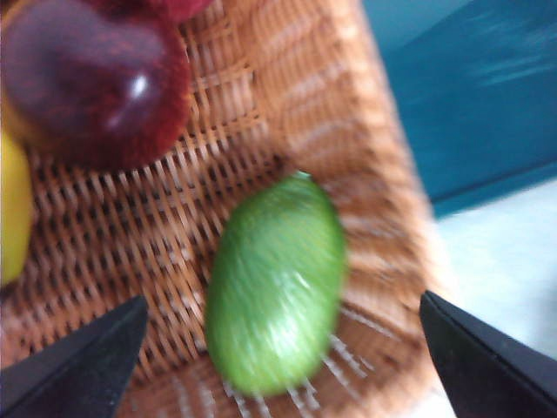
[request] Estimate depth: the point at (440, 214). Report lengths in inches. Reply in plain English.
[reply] The depth is 9.0 inches.
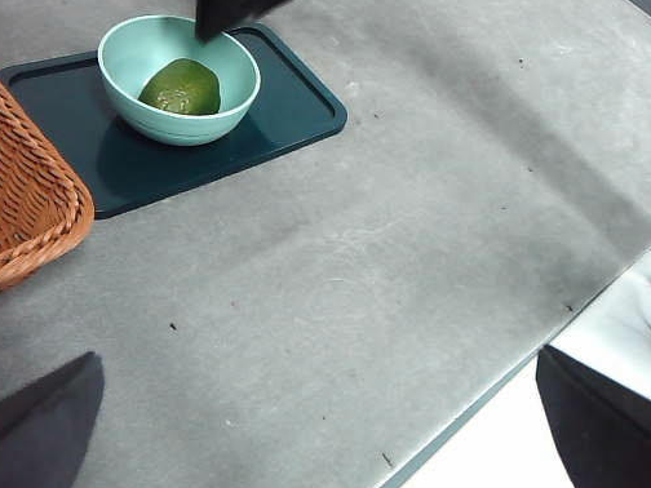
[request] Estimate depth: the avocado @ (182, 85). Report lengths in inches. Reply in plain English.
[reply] The depth is 17.8 inches.
